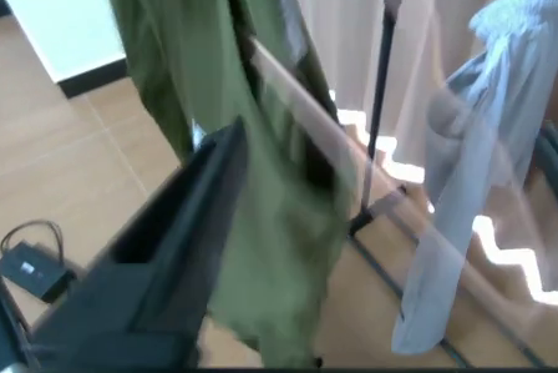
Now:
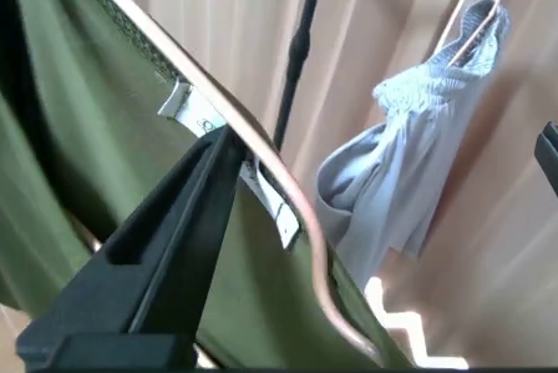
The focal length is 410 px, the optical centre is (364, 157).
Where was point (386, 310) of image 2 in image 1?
[499, 246]
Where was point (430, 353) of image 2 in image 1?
[546, 289]
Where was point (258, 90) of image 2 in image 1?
[360, 46]
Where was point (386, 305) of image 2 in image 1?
[499, 242]
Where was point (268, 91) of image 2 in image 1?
[370, 46]
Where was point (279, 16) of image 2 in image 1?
out of view
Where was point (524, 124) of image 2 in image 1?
out of view
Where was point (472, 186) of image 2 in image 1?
out of view
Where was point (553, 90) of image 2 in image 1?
out of view
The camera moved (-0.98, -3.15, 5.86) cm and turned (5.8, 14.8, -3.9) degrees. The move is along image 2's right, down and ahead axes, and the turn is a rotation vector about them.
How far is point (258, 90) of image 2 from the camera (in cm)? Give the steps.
Same point in image 1: (360, 46)
Lens distortion: small
Corrected for the turn = (360, 46) rotated by (-5.8, -14.8, 3.9) degrees = (259, 83)
Shift in y = 83 - 90 = -7 px, too small to triangulate
Estimated depth ≈ 115.8 cm
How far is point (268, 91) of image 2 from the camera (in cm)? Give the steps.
Same point in image 1: (370, 46)
Lens distortion: small
Corrected for the turn = (370, 46) rotated by (-5.8, -14.8, 3.9) degrees = (269, 84)
Shift in y = 84 - 91 = -7 px, too small to triangulate
Estimated depth ≈ 112.4 cm
